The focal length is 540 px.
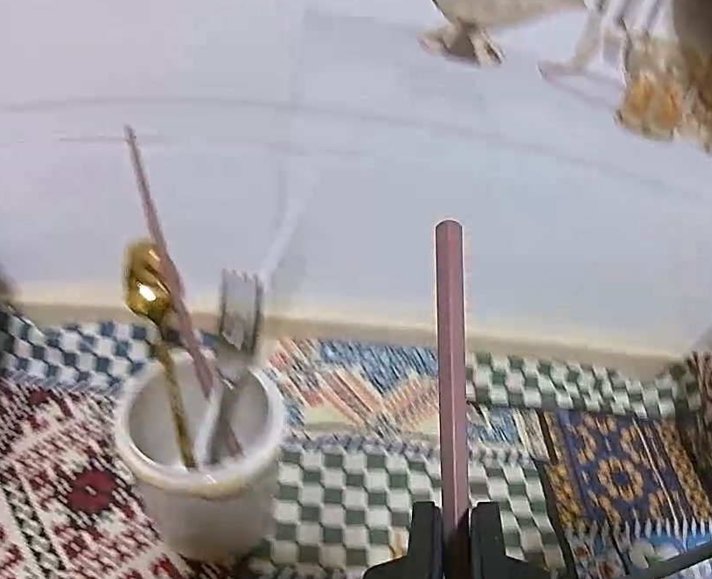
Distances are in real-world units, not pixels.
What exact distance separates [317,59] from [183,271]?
0.186 meters

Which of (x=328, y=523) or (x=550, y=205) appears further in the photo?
(x=550, y=205)

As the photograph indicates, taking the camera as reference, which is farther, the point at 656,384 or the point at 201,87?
the point at 656,384

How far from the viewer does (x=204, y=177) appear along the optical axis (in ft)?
1.189

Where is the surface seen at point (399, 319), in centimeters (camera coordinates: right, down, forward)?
(3.5, 2.4, 43.3)

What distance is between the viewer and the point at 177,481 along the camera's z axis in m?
0.228

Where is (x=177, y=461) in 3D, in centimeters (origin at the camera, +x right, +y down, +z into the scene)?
(-10.5, 9.2, 28.3)

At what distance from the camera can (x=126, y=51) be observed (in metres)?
0.306

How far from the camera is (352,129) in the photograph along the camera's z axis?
349 millimetres

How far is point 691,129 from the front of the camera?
33.9 cm

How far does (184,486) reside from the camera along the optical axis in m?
0.228

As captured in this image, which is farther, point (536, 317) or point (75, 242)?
point (536, 317)

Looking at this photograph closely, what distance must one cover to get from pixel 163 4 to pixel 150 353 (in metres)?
0.257

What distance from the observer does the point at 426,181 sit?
37.1cm

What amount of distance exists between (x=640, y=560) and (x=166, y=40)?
0.478m

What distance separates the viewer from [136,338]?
1.333 feet

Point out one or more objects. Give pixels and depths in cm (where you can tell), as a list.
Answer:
- dusty-pink stick [450, 364]: 13.9 cm
- silver fork [238, 316]: 28.3 cm
- gold spoon [149, 289]: 28.2 cm
- cloth [48, 547]: 26.9 cm
- cup [201, 473]: 23.2 cm
- pink stick [157, 233]

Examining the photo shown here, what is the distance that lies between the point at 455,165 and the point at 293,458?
23.0cm
